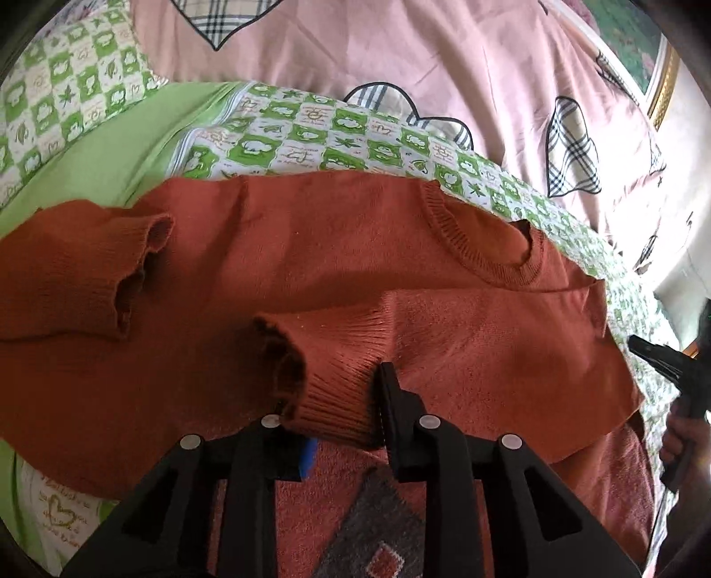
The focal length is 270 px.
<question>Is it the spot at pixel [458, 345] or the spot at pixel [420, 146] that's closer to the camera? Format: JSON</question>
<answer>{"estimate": "spot at pixel [458, 345]"}</answer>
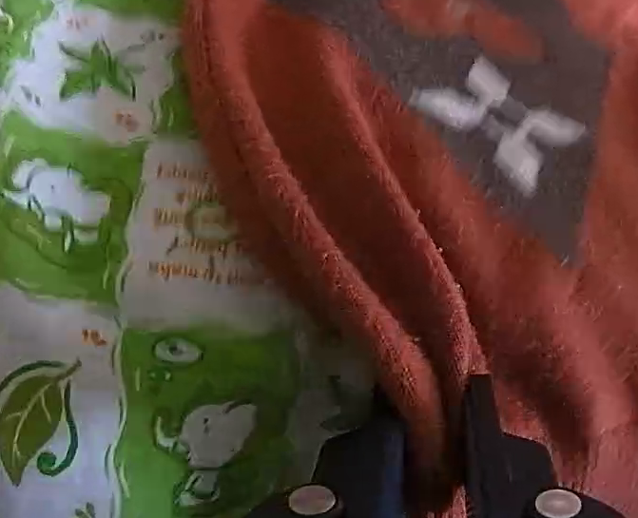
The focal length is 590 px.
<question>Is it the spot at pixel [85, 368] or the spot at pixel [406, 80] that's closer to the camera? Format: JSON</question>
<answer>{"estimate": "spot at pixel [85, 368]"}</answer>
